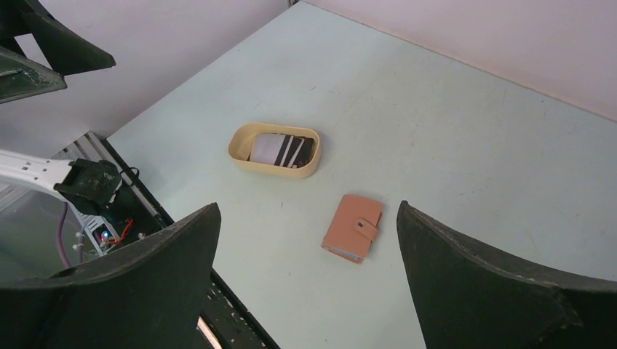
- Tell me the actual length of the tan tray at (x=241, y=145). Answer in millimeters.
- 197mm.
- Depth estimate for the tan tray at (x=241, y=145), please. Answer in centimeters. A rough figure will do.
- 68cm.
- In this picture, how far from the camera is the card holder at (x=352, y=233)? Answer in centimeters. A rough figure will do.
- 53cm.
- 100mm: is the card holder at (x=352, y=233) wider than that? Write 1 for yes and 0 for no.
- 0
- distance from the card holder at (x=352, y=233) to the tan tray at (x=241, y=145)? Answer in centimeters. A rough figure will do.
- 31cm.
